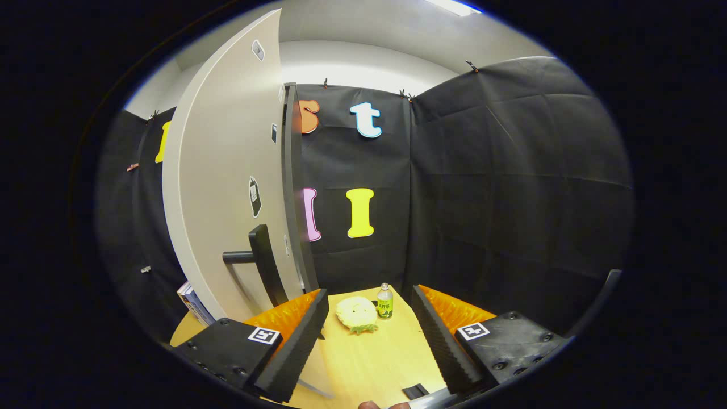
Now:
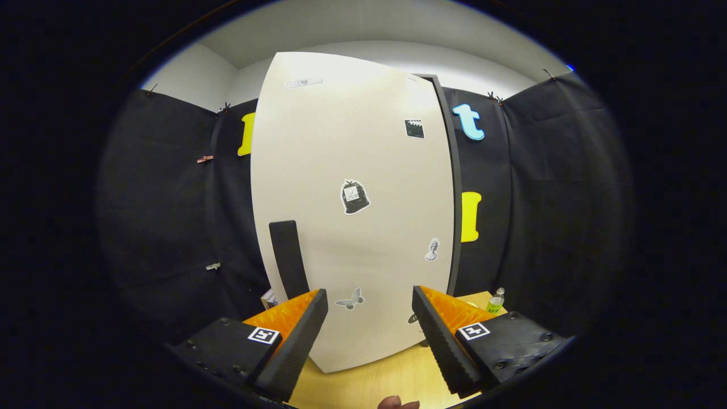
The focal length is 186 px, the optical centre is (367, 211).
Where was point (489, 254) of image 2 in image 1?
[391, 249]
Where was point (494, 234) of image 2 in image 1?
[395, 229]
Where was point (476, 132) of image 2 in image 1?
[373, 129]
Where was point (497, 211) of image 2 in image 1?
[395, 206]
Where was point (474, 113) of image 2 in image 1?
[374, 111]
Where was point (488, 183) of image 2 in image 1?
[383, 179]
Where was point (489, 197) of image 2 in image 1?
[384, 193]
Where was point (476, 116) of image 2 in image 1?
[376, 114]
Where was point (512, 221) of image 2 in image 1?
[410, 216]
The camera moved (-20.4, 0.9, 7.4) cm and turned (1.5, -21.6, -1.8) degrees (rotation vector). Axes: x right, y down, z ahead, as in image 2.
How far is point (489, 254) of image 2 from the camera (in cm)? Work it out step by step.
Same point in image 1: (391, 249)
Lens distortion: too large to triangulate
Depth ≈ 91.5 cm
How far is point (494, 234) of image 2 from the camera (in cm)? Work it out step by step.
Same point in image 1: (395, 229)
Lens distortion: too large to triangulate
Depth ≈ 89.5 cm
